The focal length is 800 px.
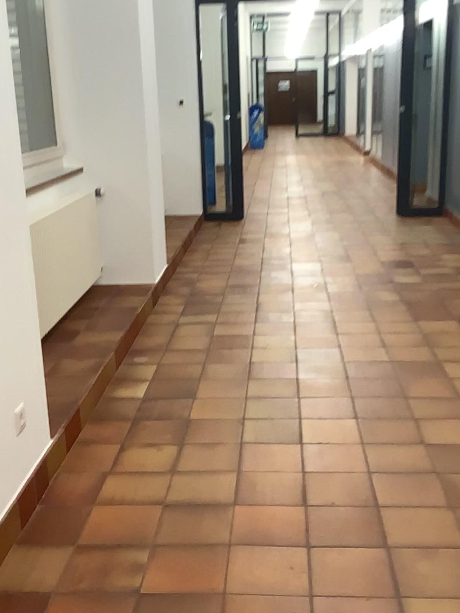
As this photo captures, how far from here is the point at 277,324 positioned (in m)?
4.79

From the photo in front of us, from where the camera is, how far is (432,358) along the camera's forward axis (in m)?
4.17

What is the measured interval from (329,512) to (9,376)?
1181 mm

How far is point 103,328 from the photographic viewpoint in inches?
180

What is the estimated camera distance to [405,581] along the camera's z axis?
91.7 inches

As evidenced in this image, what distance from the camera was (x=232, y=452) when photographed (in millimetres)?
3199

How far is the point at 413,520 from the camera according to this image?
104 inches

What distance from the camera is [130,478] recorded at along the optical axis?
3.00 meters

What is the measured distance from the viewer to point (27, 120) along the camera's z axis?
489 centimetres

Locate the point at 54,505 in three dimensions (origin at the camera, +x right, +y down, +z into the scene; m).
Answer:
(-0.62, 0.70, 2.81)

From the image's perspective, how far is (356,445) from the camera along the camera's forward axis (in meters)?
3.22

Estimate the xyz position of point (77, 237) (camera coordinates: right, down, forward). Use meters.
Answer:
(-0.90, -0.41, 4.73)

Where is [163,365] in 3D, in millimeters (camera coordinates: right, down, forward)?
(-344, 310, 4161)
